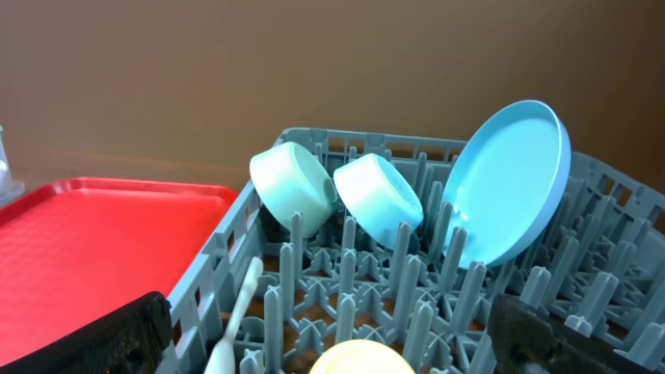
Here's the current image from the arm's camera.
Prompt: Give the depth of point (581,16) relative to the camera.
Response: 484 millimeters

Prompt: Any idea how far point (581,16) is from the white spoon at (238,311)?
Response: 600 millimeters

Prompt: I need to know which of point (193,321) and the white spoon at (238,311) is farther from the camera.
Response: the white spoon at (238,311)

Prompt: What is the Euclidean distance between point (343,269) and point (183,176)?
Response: 428 millimeters

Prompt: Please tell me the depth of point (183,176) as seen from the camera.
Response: 601 millimeters

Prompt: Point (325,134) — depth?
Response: 564 millimeters

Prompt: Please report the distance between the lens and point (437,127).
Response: 574 millimeters

